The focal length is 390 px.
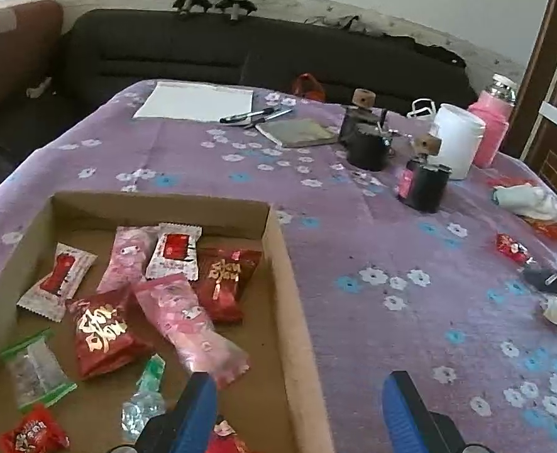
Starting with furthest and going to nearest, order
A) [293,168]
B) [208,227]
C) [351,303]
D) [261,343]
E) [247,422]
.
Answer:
[293,168] → [208,227] → [351,303] → [261,343] → [247,422]

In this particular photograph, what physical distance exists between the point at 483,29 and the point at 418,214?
1.701 meters

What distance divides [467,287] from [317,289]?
0.535 feet

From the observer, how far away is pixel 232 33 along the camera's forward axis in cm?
143.0

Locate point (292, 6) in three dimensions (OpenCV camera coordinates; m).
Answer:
(0.049, -0.990, 1.543)

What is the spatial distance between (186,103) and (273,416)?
1.815 feet

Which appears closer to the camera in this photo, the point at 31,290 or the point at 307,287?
the point at 31,290

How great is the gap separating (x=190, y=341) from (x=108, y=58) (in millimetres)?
1545

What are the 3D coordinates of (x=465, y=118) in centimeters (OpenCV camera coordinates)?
(28.3, -17.5, 53.6)

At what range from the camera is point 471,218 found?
46.9 centimetres

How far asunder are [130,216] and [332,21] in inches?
62.93

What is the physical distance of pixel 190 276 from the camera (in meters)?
0.275

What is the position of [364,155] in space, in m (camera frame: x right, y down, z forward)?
(0.118, -0.101, 0.530)

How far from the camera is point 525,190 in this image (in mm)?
487

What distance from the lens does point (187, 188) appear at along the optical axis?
406 millimetres

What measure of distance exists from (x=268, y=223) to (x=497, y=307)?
239mm

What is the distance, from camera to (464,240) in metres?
0.428

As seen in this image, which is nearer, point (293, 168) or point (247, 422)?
point (247, 422)

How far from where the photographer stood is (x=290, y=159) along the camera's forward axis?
52.0 cm

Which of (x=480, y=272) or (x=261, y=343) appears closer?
(x=261, y=343)

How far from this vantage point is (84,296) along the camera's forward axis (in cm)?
25.5

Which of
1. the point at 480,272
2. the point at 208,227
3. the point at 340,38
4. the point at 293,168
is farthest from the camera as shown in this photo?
the point at 340,38

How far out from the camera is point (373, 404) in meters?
0.229
